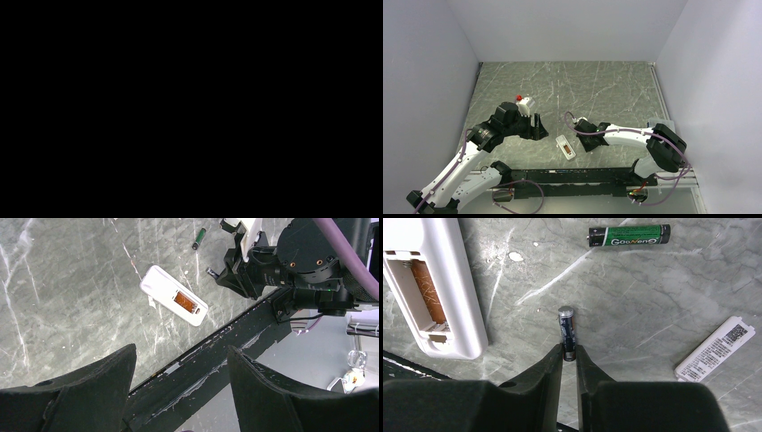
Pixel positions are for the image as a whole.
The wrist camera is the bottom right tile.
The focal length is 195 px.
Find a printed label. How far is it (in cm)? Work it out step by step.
Pixel: (716, 349)
Opposite edges: (689, 377), (743, 328)
Size in pixels = √((743 - 689)² + (377 - 328)²) = 73 px
Physical size ≈ 5.0 cm
Distance = focal length × physical size / size in pixels = 195 × 5.0 / 73 = 13.4 cm
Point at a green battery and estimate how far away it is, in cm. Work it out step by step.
Pixel: (628, 235)
Opposite edges: (586, 237), (670, 233)
Size in pixels = √((670 - 586)² + (237 - 233)²) = 84 px
Physical size ≈ 4.3 cm
Distance = focal length × physical size / size in pixels = 195 × 4.3 / 84 = 10.0 cm
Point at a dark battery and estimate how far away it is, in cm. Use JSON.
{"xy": [567, 329], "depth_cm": 13.5}
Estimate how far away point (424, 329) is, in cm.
12.8
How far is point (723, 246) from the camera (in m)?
0.109
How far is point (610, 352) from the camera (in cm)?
15.2
